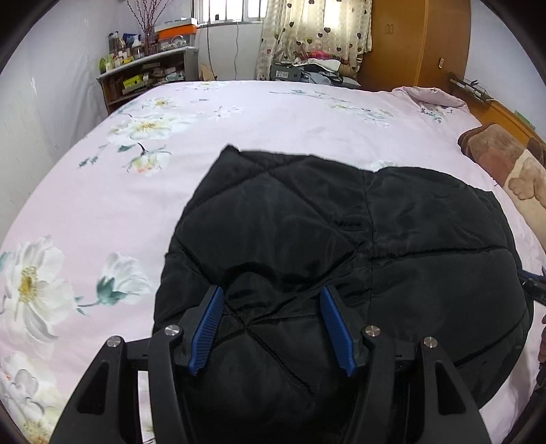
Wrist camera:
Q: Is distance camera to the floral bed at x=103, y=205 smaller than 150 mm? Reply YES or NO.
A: NO.
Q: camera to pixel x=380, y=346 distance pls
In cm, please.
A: 6.0 cm.
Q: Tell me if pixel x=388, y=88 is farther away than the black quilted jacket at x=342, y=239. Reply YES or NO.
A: YES.
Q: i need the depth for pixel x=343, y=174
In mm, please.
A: 154 mm.
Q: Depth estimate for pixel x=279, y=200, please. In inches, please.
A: 5.4 in.
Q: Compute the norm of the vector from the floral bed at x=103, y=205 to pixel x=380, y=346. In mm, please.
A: 310 mm.
